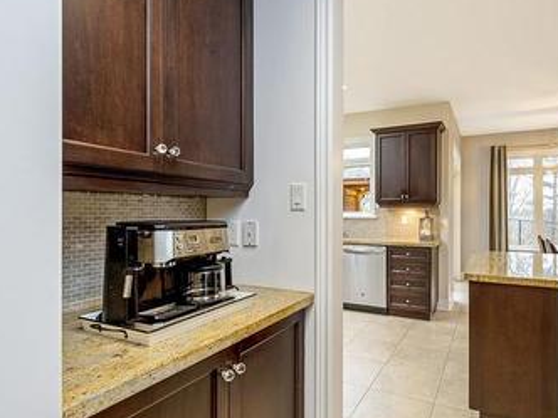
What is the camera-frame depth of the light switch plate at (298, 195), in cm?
149.4
